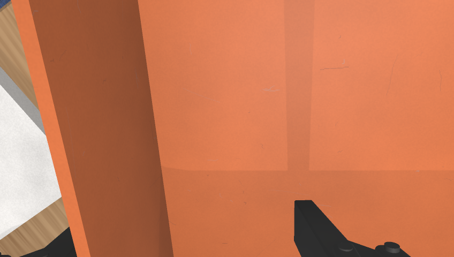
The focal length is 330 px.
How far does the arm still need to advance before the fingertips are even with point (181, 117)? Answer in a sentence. Along the gripper's pointing direction, point (181, 117) lies ahead of the fingertips by 0.007m.
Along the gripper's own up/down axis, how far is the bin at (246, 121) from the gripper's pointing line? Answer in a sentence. For the arm to point straight at the bin, its up/down shift in the gripper's own frame is 0.048m up.
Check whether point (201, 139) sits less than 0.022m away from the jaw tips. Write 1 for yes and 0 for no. 0
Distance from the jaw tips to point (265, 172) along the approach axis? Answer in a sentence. Projected onto the approach axis, the distance from the fingertips to point (265, 172) comes to 0.007m.
